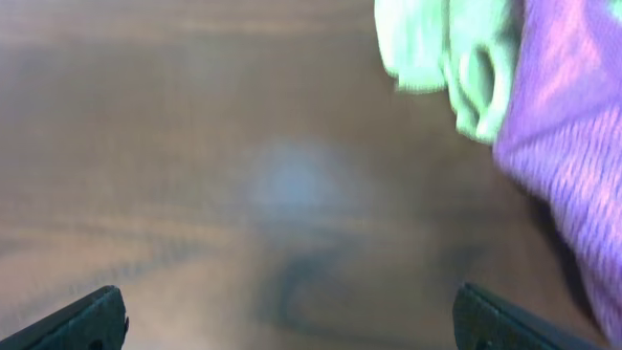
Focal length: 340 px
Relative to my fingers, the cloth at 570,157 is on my right.
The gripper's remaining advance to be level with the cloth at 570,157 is 9.0 cm.
